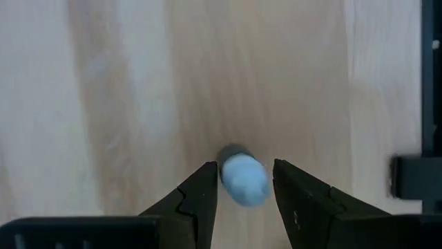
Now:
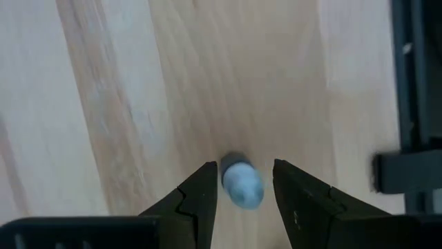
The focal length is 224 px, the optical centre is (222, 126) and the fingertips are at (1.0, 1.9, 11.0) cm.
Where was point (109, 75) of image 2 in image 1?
[112, 45]
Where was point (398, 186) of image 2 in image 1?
[417, 192]
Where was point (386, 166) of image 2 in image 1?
[405, 169]
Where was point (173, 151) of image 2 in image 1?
[175, 142]
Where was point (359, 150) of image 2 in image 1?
[377, 150]
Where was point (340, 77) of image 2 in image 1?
[363, 71]
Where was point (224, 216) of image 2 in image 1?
[225, 214]
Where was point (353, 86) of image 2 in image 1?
[377, 82]
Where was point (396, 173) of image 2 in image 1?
[415, 178]
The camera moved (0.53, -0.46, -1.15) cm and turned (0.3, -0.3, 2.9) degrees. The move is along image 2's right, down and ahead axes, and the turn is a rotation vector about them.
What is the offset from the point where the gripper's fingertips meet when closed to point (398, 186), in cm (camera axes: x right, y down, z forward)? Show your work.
In image 1: (417, 192)
Lens distortion: small
Corrected for the turn = (417, 192) rotated by (-0.3, 0.3, -2.9) degrees = (423, 184)
Disparity in x = 423 - 398 = 25 px
Pixels from centre = 423 - 222 = 201 px
Depth = (focal length * move right - pixels from centre * move ahead) / disparity = (224 * 0.53 - 201 * (-1.15)) / 25 = (118.72 - (-231.15)) / 25 = 349.87 / 25 = 14.0 cm
Right of the camera = (x - centre x) * depth / focal length = (398 - 222) * 14.0 / 224 = 11.0 cm
Down from the camera = (y - centre y) * depth / focal length = (186 - 126) * 14.0 / 224 = 3.8 cm
From the fingertips = (right, down, depth) - fingertips = (11.0, 3.8, 14.0) - (1.0, 1.9, 11.0) = (10.0, 1.9, 3.0) cm
Is that point where the fingertips would close? no
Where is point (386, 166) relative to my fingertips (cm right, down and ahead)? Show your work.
In image 1: (405, 169)
Lens distortion: small
Corrected for the turn = (405, 169) rotated by (-0.3, 0.3, -2.9) degrees = (409, 161)
Disparity in x = 409 - 386 = 23 px
Pixels from centre = 409 - 222 = 187 px
Depth = (focal length * move right - pixels from centre * move ahead) / disparity = (224 * 0.53 - 187 * (-1.15)) / 23 = (118.72 - (-215.05)) / 23 = 333.77 / 23 = 14.5 cm
Right of the camera = (x - centre x) * depth / focal length = (386 - 222) * 14.5 / 224 = 10.6 cm
Down from the camera = (y - centre y) * depth / focal length = (166 - 126) * 14.5 / 224 = 2.6 cm
From the fingertips = (right, down, depth) - fingertips = (10.6, 2.6, 14.5) - (1.0, 1.9, 11.0) = (9.6, 0.7, 3.5) cm
Is that point where the fingertips would close? no
